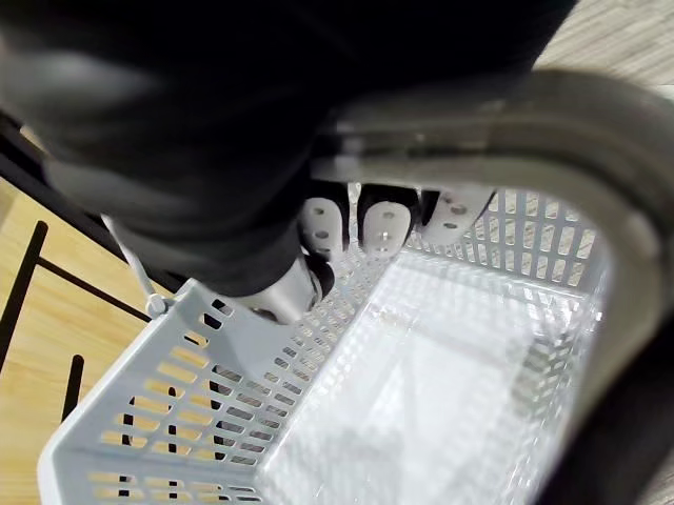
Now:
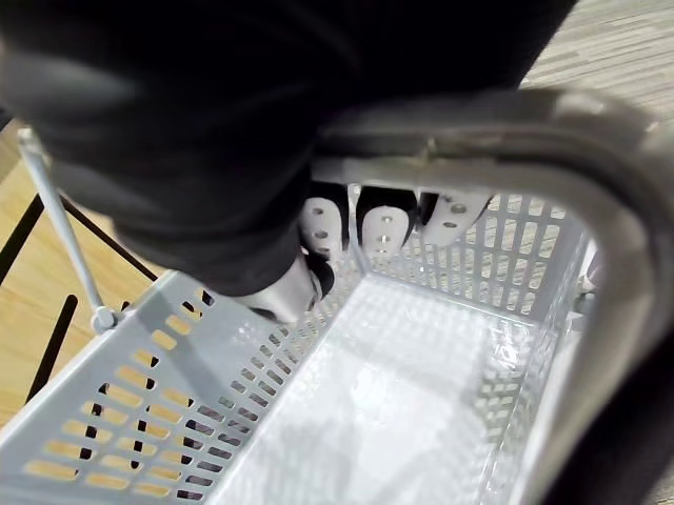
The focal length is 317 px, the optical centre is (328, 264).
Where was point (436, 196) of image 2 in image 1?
on the gripper
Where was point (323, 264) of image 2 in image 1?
on the gripper
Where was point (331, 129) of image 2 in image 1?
on the gripper
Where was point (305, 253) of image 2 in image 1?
on the gripper
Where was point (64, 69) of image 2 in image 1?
on the gripper
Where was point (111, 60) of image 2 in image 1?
on the gripper
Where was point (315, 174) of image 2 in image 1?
on the gripper
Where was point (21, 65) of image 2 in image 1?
on the gripper
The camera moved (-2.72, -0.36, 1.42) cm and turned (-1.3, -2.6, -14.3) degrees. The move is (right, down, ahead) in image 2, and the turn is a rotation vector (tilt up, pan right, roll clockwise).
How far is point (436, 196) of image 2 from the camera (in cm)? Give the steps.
In image 1: it moves with the camera, so can't triangulate
Estimated depth ≈ 9.3 cm
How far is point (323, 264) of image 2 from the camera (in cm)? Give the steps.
In image 1: it moves with the camera, so can't triangulate
Estimated depth ≈ 11.4 cm
